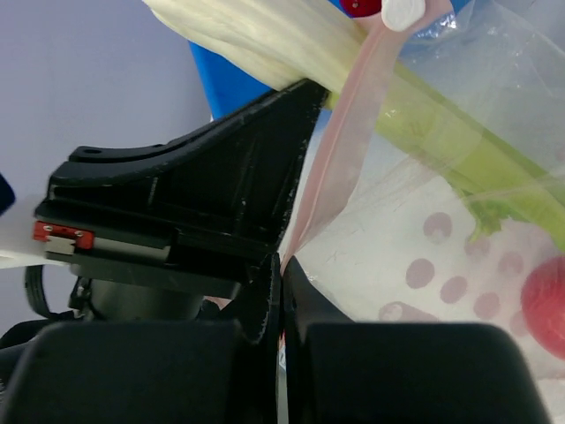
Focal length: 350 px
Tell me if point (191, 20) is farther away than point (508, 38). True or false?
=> false
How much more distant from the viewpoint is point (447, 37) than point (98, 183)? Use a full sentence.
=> With point (98, 183) set to zero depth, point (447, 37) sits at 170 millimetres.
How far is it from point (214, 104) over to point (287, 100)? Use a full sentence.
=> The segment joining point (214, 104) and point (287, 100) has a length of 310 millimetres.
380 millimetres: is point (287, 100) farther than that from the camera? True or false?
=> false
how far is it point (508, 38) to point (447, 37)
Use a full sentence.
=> A straight line from point (508, 38) to point (447, 37) would be 53 millimetres long.
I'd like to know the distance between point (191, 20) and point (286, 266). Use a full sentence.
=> The Euclidean distance from point (191, 20) to point (286, 266) measures 106 millimetres.
